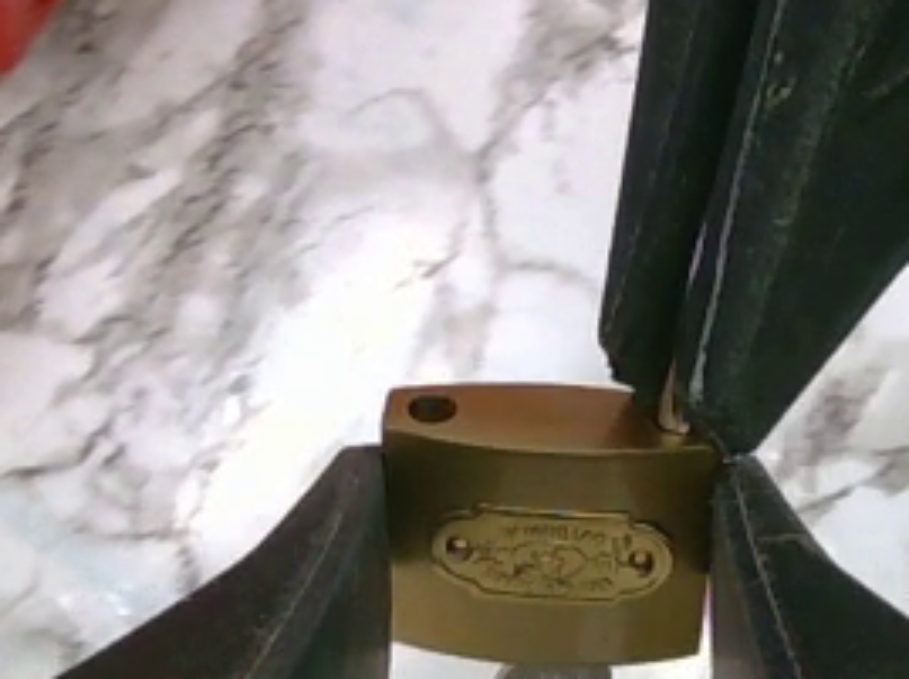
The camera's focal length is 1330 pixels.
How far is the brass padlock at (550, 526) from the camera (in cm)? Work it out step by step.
Real size ~ 3.2 cm
Opposite edges: (550, 386), (550, 663)
Size in pixels = 663 - 386 = 277 px
Distance from the camera = focal length * real size / size in pixels = 1330 * 3.2 / 277 = 15.4 cm
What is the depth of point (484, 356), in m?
0.388
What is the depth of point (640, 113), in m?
0.130
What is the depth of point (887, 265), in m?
0.142
